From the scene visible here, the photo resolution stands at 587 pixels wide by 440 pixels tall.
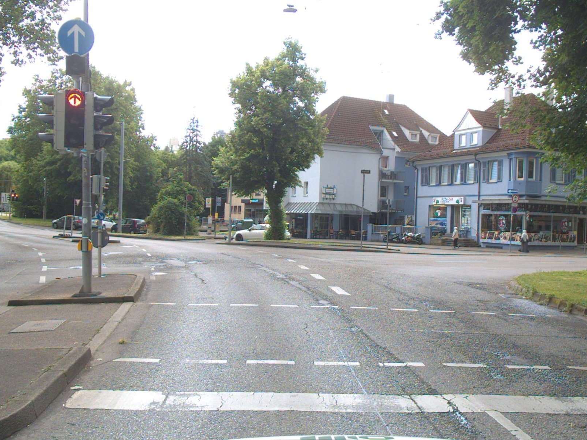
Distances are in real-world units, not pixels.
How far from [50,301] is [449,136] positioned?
48240mm

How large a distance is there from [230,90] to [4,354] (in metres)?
30.9

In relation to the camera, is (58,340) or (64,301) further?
(64,301)

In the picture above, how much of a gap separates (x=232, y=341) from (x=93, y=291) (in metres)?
4.22

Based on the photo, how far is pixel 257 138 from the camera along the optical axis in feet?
132

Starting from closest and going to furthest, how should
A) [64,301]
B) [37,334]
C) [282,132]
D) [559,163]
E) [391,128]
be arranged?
[37,334] < [64,301] < [559,163] < [282,132] < [391,128]

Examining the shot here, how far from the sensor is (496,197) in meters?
45.5

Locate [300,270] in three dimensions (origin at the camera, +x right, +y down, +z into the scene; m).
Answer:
(0.22, 1.43, 17.58)

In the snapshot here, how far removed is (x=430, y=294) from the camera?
1277 cm

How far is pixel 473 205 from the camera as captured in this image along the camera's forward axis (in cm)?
4778

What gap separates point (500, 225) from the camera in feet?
147

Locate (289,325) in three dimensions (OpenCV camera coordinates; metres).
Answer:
(-0.06, 1.44, 8.51)

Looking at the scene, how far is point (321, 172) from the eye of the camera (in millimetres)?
56449

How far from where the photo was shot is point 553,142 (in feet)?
48.0

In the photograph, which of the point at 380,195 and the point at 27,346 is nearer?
the point at 27,346

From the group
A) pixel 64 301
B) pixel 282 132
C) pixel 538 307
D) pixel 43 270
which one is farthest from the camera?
pixel 282 132

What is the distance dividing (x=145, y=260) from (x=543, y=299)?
1309 cm

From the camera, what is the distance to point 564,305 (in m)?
11.2

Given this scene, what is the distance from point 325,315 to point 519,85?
10.4m

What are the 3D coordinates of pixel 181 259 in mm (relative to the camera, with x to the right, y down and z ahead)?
(-3971, 1324, 21300)

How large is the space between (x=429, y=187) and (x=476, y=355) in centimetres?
4742

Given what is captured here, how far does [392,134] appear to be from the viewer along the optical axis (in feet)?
202

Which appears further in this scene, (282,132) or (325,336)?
(282,132)
